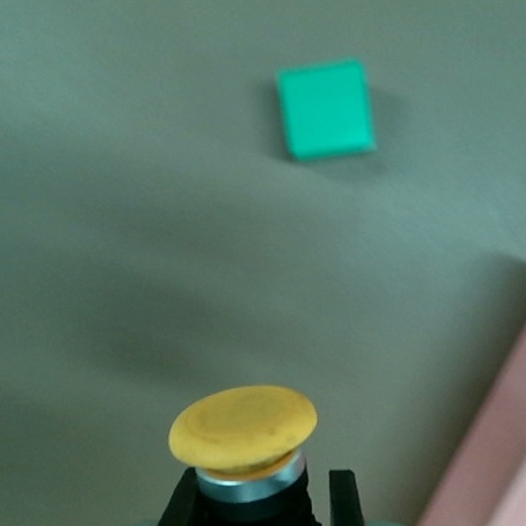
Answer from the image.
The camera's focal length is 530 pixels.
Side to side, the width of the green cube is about 5.0 centimeters.
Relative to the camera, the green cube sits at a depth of 29.9 centimeters.
